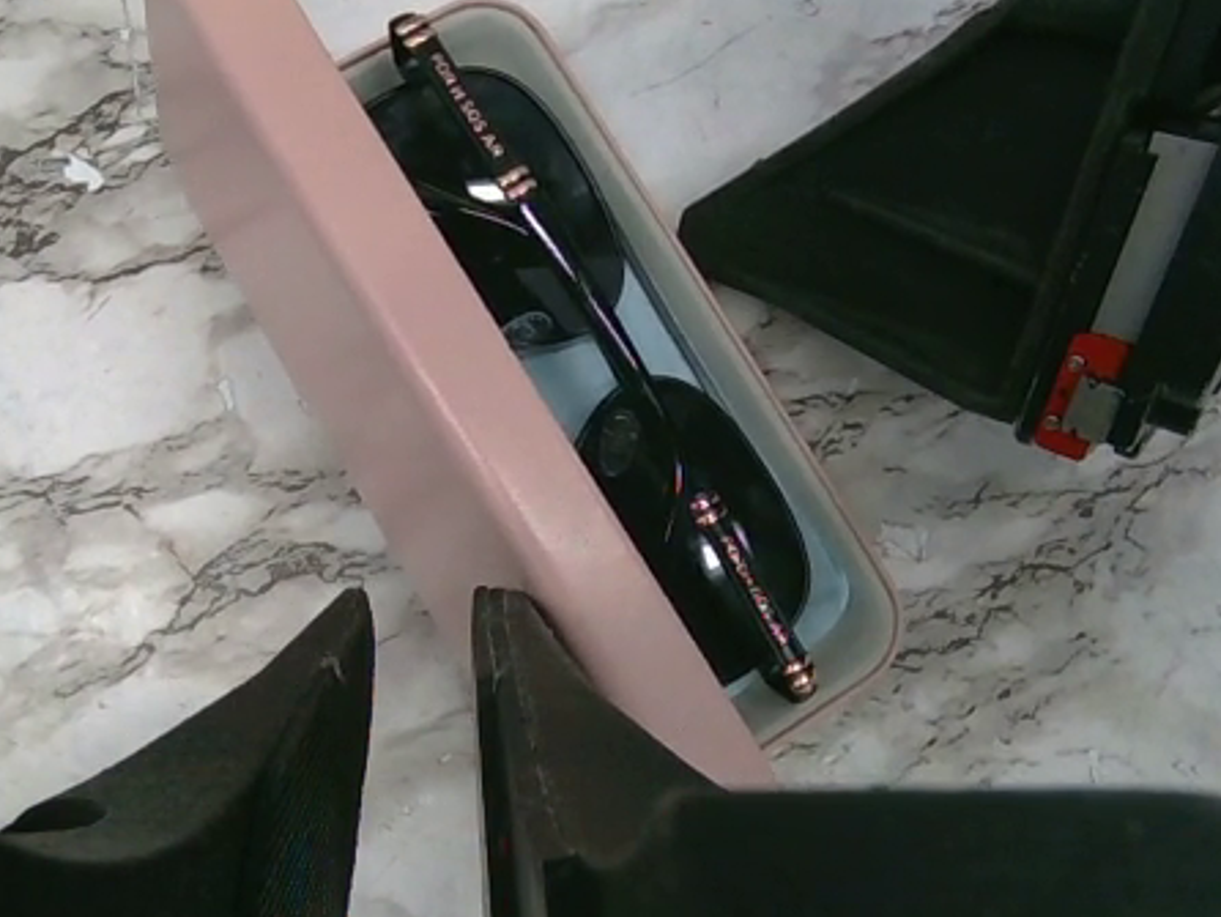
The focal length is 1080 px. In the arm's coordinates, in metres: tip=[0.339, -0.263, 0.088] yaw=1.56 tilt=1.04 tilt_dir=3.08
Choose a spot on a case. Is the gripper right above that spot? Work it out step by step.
Case: pixel (450, 431)
Going straight down, the gripper lands at: (412, 627)
Offset right in the picture ≈ 0.003 m
Offset up in the picture ≈ 0.024 m
Picture right, in the arm's axes = (cos(yaw), sin(yaw)) = (cos(1.56), sin(1.56)) = (0.011, 1.000)
Picture up, in the arm's axes = (-sin(yaw), cos(yaw)) = (-1.000, 0.011)
Move = offset right × picture right + offset up × picture up = 0.003 × (0.011, 1.000) + 0.024 × (-1.000, 0.011) = (-0.024, 0.003) m
Goal = tip + move = (0.339, -0.263) + (-0.024, 0.003) = (0.315, -0.260) m
Length of the move = √((-0.024)² + 0.003²) = 0.024 m
Lined up (within 0.02 m)? 0.024 ≥ 0.02, so no
